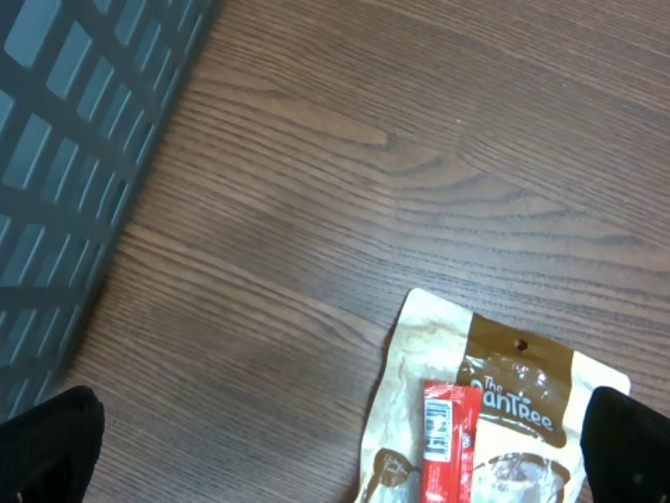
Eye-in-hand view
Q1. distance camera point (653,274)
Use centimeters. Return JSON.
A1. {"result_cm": 30.3}

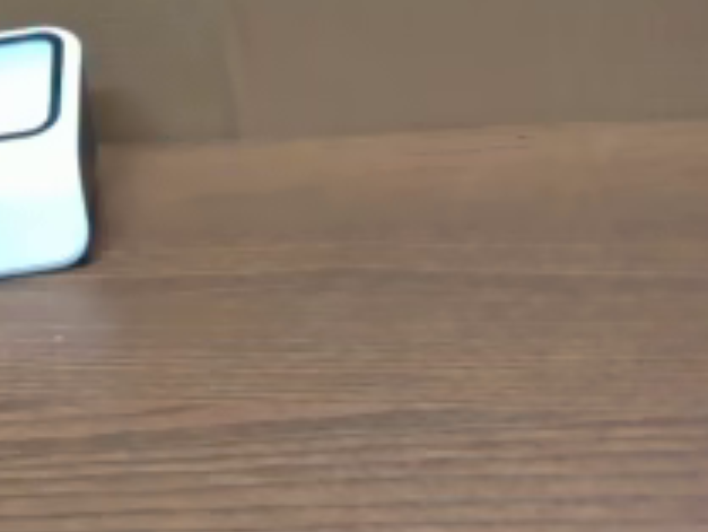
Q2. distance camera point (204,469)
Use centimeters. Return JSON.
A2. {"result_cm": 39.0}

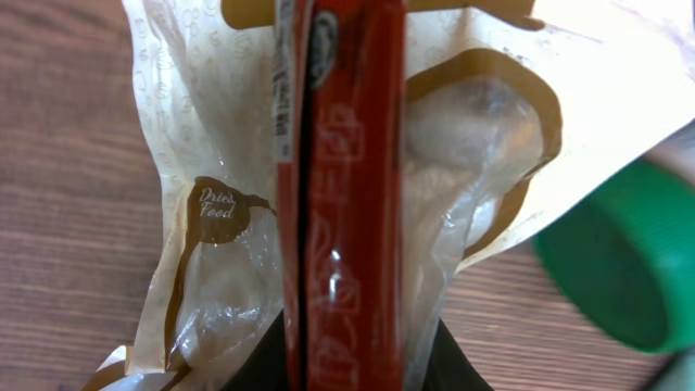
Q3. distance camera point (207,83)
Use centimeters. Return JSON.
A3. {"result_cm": 12.4}

